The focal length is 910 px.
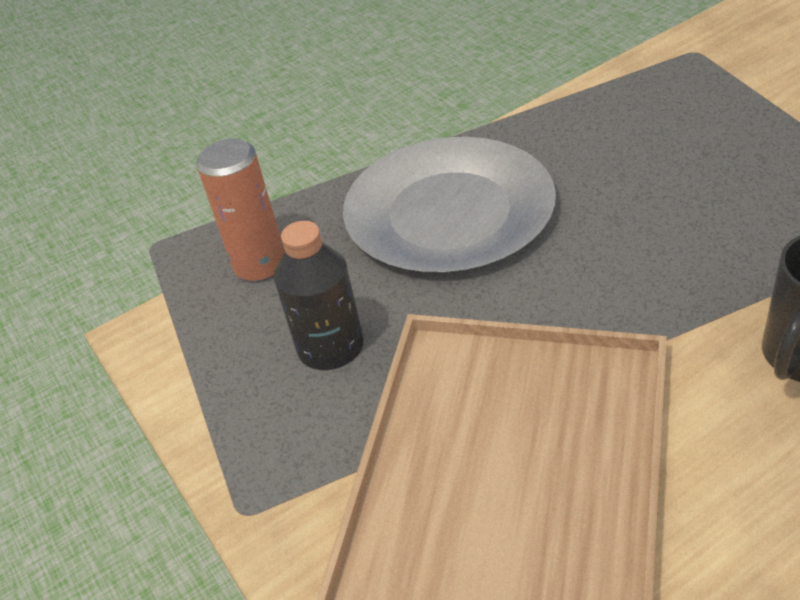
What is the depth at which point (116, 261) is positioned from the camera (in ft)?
6.313

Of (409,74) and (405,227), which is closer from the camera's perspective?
(405,227)

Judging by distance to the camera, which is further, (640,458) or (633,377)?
(633,377)

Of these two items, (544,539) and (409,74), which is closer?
(544,539)

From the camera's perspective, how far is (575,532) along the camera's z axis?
25.22 inches

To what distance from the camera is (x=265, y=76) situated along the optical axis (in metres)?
2.390

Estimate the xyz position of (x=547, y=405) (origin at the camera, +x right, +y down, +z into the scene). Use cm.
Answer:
(11.7, 8.4, 72.3)

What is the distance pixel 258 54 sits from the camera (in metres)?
2.479

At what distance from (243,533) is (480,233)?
14.41 inches

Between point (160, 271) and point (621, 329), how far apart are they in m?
0.450

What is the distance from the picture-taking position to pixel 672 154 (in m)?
0.933

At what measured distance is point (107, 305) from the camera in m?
1.829

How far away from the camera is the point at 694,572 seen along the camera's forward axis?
612mm

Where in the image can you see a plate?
[449, 204]

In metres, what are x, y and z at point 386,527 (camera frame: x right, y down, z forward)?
(-0.010, 0.166, 0.663)

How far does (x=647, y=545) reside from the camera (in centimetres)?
61.2

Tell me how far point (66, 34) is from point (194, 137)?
79.9 cm

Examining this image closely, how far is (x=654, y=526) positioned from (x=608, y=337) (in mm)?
178
